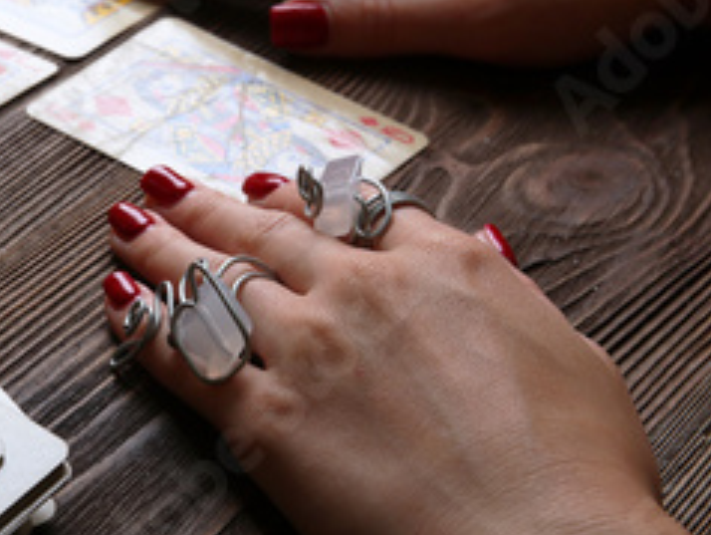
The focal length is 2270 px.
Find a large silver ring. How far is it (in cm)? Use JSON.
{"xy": [351, 201], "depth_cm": 58.9}
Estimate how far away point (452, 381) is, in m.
0.549
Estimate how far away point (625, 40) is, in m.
0.694
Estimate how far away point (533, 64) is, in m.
0.695
